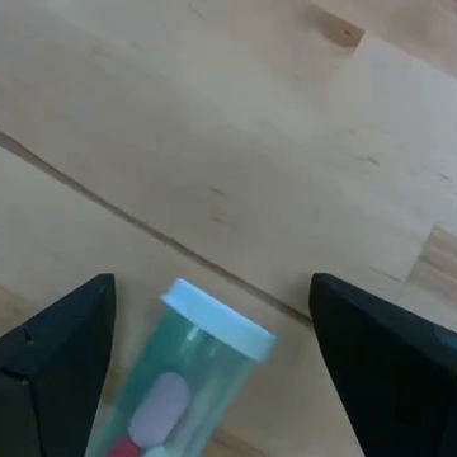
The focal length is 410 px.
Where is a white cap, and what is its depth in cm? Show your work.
Location: (193, 304)
Edge pixels: (169, 289), (270, 352)
Size in pixels = √((270 − 169)² + (352 − 289)²) = 119 px
True size ≈ 3.2 cm
Distance from the camera = focal length × true size ÷ size in pixels = 410 × 3.2 ÷ 119 = 11.0 cm
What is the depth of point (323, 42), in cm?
13.1
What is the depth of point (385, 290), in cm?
11.6
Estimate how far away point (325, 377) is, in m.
0.112
